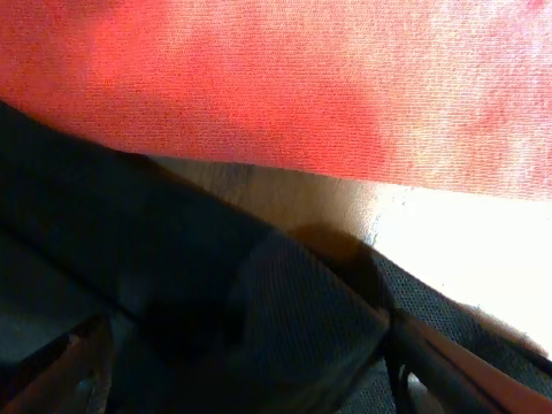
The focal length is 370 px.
- in-hand camera vertical offset from the gripper axis to the black fabric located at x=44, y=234: 24 mm up
- lateral correction for the black fabric: 52 mm left
- fingertip plane to the black fabric: 12 mm
